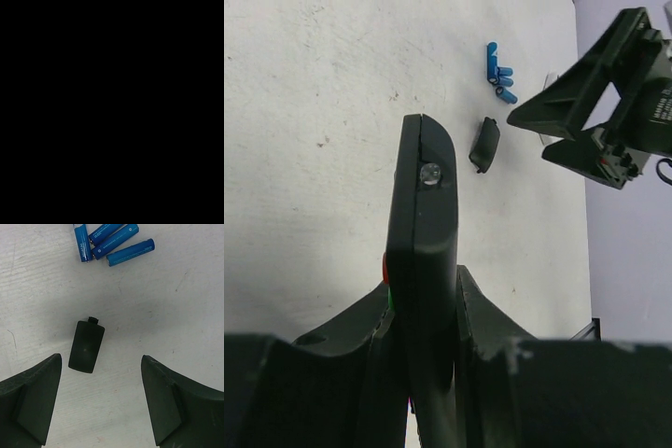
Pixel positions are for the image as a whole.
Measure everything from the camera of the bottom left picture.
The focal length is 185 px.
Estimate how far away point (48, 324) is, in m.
0.180
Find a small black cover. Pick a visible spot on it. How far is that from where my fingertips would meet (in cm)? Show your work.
Where the fingertips would meet: pixel (100, 358), depth ≈ 14.9 cm
Small black cover: pixel (87, 346), depth ≈ 17.9 cm
Ahead = object depth - fingertip depth = 17.9 - 14.9 = 3.0 cm
Right of the fingertips ≈ -1.4 cm
Down from the fingertips ≈ -0.8 cm
Straight-line distance = sqrt(ahead^2 + right^2 + down^2) = sqrt(3.0^2 + (-1.4)^2 + (-0.8)^2) = 3.4 cm
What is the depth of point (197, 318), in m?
0.199
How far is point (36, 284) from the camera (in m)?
0.166
